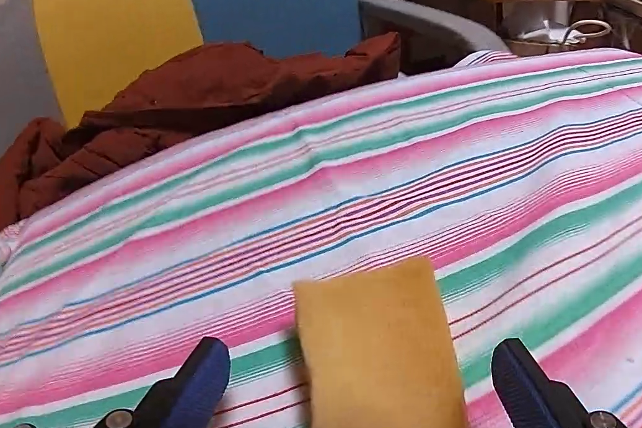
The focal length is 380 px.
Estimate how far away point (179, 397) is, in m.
0.081
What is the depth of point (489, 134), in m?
0.272
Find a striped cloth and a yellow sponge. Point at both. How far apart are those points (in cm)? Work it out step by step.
Striped cloth: pixel (594, 206), depth ≈ 20.4 cm
Yellow sponge: pixel (373, 332), depth ≈ 13.3 cm
Offset across the image ≈ 15.0 cm
Depth offset = 20.4 − 13.3 = 7.1 cm
Distance = √(offset across the image² + depth offset²) = √(15.0² + 7.1²) = 16.6 cm
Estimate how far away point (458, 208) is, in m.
0.219
